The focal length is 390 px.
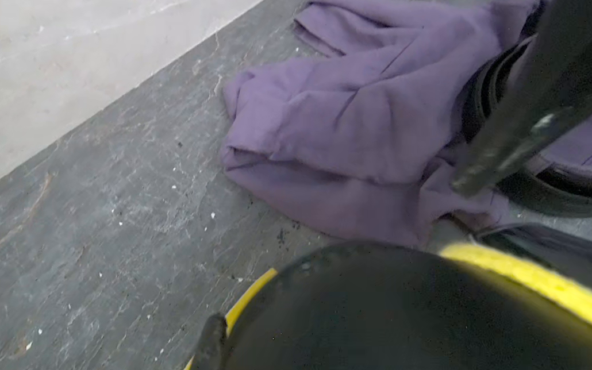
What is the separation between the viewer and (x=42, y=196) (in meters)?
0.480

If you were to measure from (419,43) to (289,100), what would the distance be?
159 millimetres

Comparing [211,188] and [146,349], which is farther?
[211,188]

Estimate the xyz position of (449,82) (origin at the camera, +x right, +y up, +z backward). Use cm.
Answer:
(15.0, 9.9, -40.4)

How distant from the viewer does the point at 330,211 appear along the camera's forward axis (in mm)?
395

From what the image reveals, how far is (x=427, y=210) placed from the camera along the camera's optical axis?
1.206ft

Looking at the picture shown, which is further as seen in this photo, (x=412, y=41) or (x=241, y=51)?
(x=241, y=51)

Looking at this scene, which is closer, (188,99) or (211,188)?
(211,188)

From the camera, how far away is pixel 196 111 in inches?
20.69

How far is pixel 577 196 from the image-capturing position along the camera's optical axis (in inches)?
13.55

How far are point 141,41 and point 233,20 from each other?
18.0 centimetres

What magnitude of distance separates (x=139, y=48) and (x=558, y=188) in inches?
21.75

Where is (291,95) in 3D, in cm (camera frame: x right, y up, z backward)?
(-0.8, 10.6, -47.2)

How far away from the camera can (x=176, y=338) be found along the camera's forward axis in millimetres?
358

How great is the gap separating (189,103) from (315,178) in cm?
23.7

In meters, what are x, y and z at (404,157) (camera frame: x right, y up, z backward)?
(0.102, 0.028, -0.396)

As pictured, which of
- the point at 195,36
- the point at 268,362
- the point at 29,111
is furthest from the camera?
the point at 195,36

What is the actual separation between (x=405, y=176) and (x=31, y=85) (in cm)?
50.8

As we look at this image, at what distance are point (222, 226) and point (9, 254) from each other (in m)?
0.270

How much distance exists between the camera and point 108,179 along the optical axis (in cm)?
47.9

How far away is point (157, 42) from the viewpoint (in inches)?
23.21

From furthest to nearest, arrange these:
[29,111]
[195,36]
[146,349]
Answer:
[195,36] > [29,111] > [146,349]

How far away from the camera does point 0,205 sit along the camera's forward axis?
482mm
